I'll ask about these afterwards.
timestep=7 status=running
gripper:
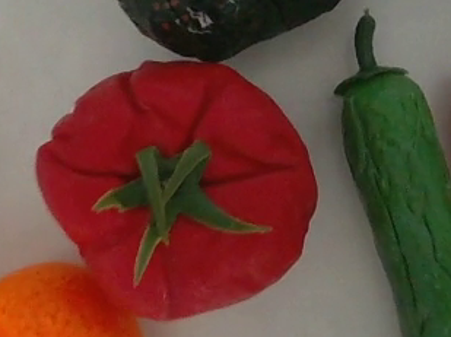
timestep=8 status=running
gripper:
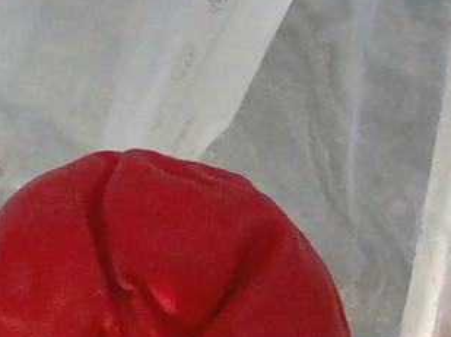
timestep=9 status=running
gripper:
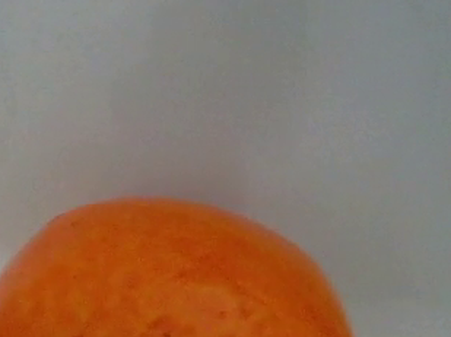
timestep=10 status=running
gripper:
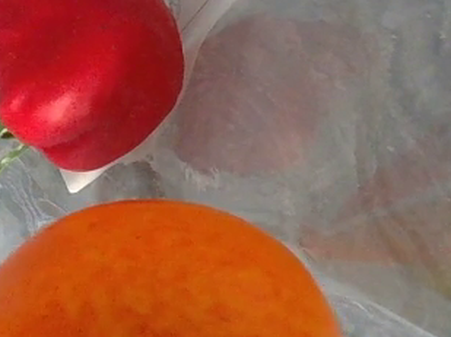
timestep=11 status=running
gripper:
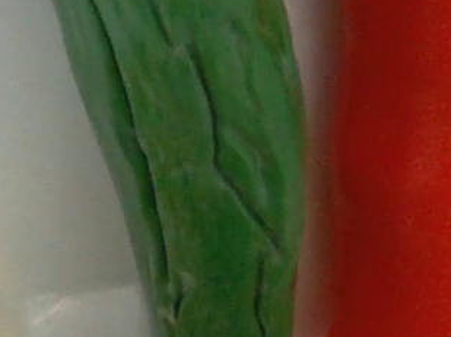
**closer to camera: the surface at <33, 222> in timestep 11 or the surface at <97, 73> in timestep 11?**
The surface at <97, 73> in timestep 11.

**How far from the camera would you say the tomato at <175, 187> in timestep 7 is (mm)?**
Approximately 129 mm.

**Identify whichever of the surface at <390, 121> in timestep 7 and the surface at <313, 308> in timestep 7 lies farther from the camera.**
The surface at <313, 308> in timestep 7.

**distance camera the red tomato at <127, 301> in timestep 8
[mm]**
Approximately 68 mm.

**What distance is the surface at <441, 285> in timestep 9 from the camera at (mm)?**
Approximately 117 mm.

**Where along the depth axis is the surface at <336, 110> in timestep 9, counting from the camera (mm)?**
Approximately 109 mm.

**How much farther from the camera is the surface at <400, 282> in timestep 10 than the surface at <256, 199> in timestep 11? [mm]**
129 mm.

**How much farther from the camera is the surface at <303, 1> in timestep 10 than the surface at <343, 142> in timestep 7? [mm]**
28 mm.

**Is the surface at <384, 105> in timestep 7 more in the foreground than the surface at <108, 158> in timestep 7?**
Nope.

